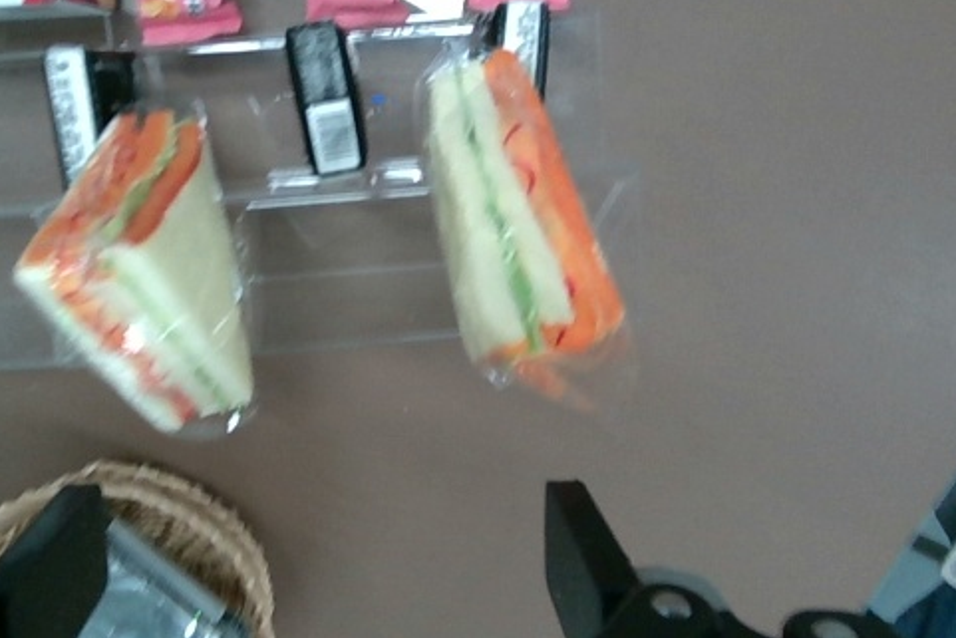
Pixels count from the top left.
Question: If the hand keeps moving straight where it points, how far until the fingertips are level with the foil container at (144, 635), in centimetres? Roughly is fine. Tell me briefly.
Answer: 29 cm or so.

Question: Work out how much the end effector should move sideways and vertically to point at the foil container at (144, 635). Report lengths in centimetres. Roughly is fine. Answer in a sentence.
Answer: Translate 14 cm to the left and 24 cm down.

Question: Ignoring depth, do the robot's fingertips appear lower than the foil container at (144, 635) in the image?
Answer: No.

